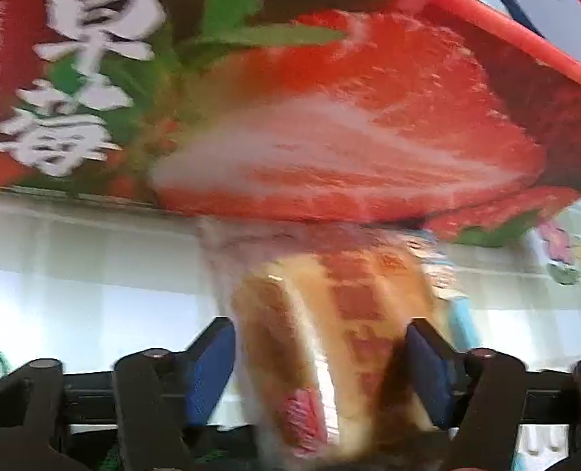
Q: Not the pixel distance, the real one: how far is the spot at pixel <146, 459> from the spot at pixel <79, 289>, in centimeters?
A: 11.2 centimeters
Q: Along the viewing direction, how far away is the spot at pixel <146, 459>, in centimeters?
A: 6.6 centimeters
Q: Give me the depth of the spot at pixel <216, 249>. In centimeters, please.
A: 19.4 centimeters
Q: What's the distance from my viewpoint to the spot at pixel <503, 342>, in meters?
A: 0.256 meters
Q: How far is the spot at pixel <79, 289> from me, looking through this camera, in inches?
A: 6.4 inches
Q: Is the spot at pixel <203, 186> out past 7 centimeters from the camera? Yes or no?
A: yes
